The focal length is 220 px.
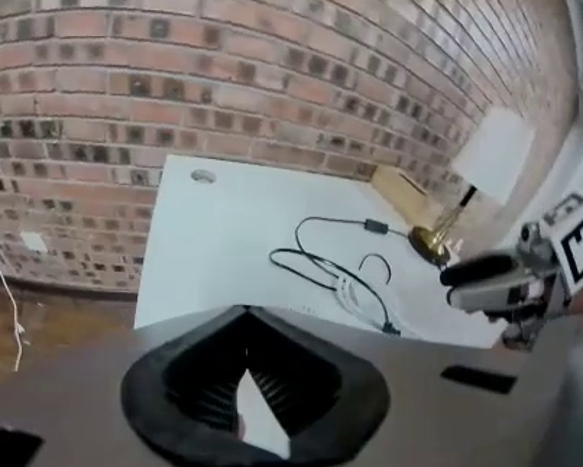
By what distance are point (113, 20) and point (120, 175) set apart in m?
0.373

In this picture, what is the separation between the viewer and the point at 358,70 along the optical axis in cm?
47.8

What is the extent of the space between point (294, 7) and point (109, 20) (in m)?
0.388

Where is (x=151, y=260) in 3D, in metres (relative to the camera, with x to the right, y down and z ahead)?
(-0.189, 0.043, 0.260)

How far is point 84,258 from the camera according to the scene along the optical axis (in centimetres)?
58.2

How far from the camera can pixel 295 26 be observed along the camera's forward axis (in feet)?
1.167

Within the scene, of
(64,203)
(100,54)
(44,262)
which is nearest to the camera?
(100,54)

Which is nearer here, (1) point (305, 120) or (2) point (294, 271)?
(2) point (294, 271)

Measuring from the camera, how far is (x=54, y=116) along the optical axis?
267mm

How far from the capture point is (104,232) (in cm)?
54.2

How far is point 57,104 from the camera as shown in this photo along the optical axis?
255mm

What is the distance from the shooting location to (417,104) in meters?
0.622

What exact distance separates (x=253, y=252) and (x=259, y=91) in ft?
1.208

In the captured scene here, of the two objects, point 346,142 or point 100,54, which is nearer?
point 100,54

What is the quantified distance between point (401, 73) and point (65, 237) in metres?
1.189

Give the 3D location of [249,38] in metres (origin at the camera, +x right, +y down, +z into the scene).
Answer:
(-0.069, -0.406, 0.343)

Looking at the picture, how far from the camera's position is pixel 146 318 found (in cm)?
21.0

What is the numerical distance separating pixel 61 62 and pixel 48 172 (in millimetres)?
302

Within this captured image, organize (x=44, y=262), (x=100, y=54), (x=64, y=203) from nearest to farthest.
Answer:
(x=100, y=54) < (x=64, y=203) < (x=44, y=262)

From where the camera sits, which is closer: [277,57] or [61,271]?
[277,57]

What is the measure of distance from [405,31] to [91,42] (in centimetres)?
77.3

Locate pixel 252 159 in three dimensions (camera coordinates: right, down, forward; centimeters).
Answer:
(-10.2, -20.0, 56.1)

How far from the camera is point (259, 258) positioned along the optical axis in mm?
347
